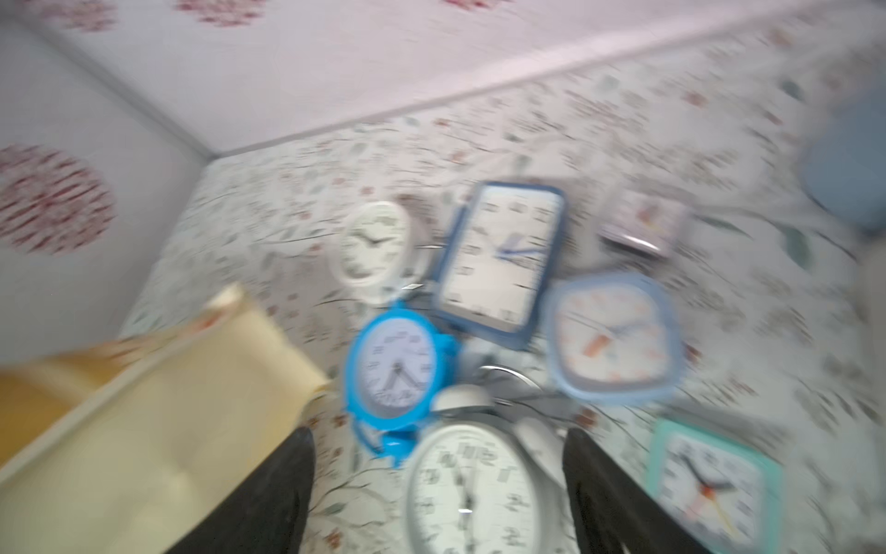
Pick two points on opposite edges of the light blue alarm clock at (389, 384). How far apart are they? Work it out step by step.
Physical size ≈ 13.9 cm
Opposite edges: (358, 438), (427, 320)
Apparent size = sqrt((427 - 358)^2 + (438 - 320)^2) = 137 px
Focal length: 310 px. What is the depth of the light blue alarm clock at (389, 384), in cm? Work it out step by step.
Depth = focal length * physical size / apparent size = 310 * 13.9 / 137 = 31.5 cm
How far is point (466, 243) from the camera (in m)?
0.325
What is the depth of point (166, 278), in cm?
61.0
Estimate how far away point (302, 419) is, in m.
0.358
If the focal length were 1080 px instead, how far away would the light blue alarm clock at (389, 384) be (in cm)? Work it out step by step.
Depth = focal length * physical size / apparent size = 1080 * 13.9 / 137 = 109.6 cm
